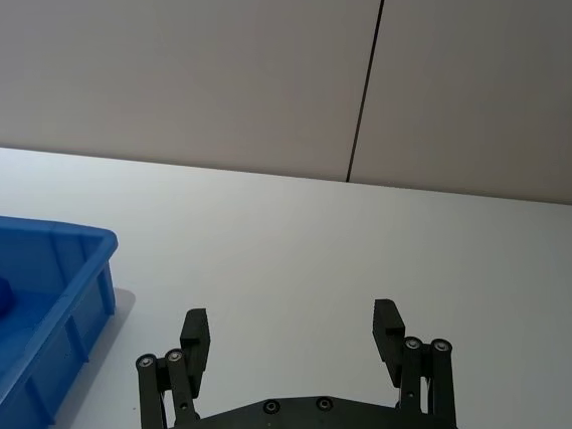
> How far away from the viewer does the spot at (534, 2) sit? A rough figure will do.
approx. 17 inches
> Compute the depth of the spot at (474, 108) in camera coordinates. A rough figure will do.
approx. 20 inches
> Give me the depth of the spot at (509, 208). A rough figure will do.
approx. 22 inches
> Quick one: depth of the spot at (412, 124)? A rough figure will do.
approx. 21 inches
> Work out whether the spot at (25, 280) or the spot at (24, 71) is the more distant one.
the spot at (24, 71)
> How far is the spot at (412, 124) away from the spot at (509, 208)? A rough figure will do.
approx. 7 inches
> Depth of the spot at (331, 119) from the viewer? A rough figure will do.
approx. 21 inches
